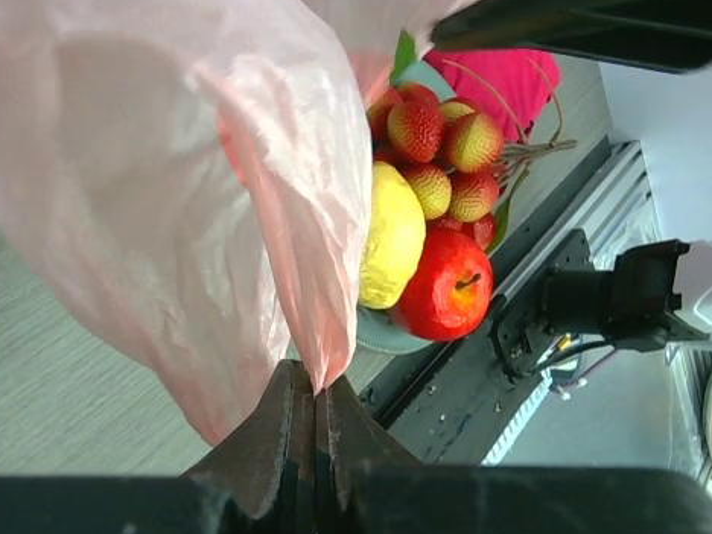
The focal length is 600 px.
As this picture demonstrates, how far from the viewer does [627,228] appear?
767 millimetres

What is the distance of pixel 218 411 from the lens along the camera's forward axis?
0.508 feet

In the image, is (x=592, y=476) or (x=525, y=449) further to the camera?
(x=525, y=449)

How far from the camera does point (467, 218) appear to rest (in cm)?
42.1

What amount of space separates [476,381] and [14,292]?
0.385 meters

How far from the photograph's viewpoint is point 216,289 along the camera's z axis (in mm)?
154

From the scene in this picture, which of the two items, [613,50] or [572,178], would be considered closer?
[613,50]

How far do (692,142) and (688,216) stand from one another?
0.105 m

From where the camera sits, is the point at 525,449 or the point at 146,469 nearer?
the point at 146,469

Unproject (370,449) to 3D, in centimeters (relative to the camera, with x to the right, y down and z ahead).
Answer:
(0.2, 2.7, 8.8)

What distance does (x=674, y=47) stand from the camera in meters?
0.175

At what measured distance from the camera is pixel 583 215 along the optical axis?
2.247ft

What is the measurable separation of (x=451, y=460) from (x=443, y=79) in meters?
0.312

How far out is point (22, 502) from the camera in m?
0.031

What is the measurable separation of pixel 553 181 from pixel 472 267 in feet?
0.954

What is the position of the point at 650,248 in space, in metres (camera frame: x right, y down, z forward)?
(0.254, -0.015, 0.529)

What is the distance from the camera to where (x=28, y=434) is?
27.5 cm
